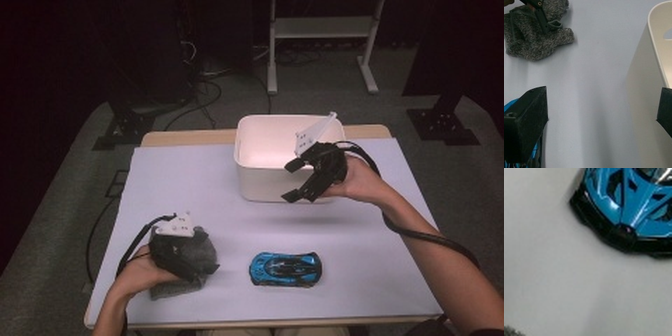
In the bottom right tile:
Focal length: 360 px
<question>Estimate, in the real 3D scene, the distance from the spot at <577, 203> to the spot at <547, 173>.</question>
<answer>around 32 millimetres</answer>
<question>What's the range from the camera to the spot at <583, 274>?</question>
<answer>around 181 millimetres</answer>
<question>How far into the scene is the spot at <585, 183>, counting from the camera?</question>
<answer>around 192 millimetres</answer>
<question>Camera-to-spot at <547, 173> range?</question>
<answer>around 213 millimetres</answer>
